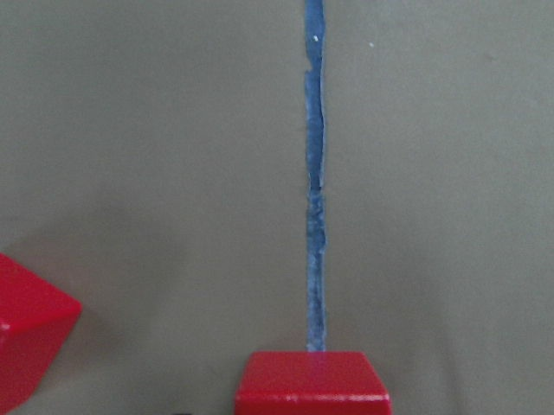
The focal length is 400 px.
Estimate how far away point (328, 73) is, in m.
0.19
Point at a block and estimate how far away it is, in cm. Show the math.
Location: (283, 382)
Endpoints: (241, 383), (382, 383)
Size in the image = 382 − 241 = 141 px
Real size ≈ 4.9 cm
Depth = focal length × real size / size in the image = 400 × 4.9 / 141 = 13.9 cm
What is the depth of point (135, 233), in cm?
18.4
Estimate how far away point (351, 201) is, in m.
0.18
